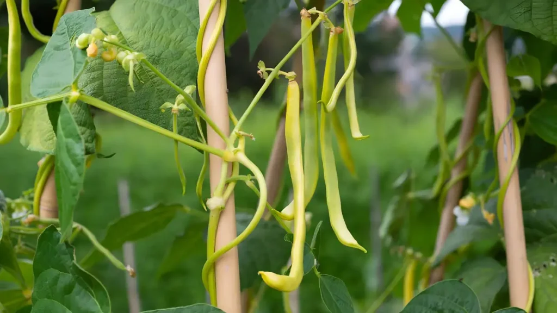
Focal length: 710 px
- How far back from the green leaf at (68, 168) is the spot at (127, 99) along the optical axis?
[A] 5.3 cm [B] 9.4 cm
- B
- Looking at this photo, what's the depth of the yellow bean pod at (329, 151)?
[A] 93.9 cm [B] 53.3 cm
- B
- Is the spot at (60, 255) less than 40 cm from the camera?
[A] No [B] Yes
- A
